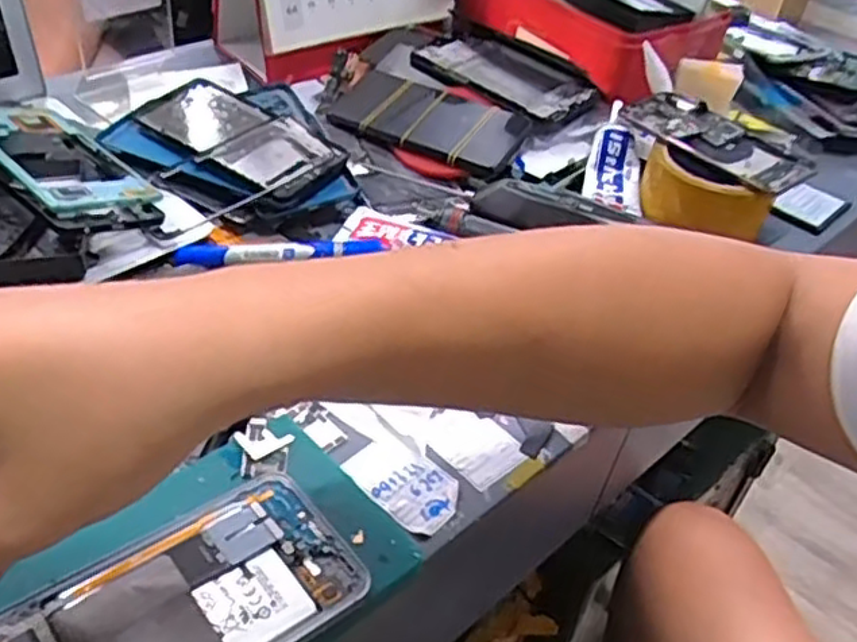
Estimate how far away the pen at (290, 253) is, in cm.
50.9
